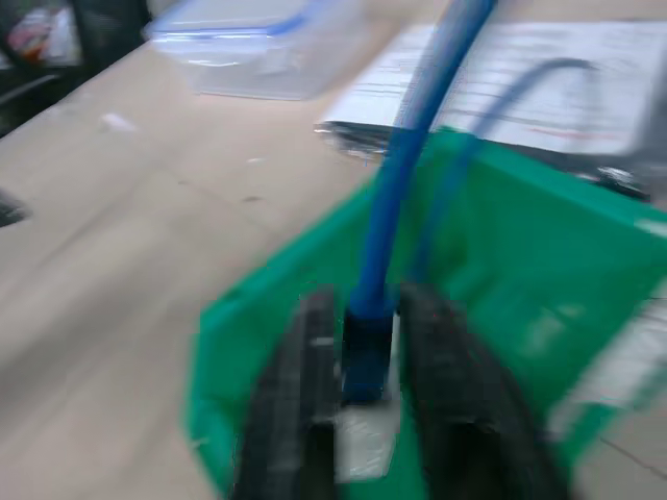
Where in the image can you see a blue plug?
367,353
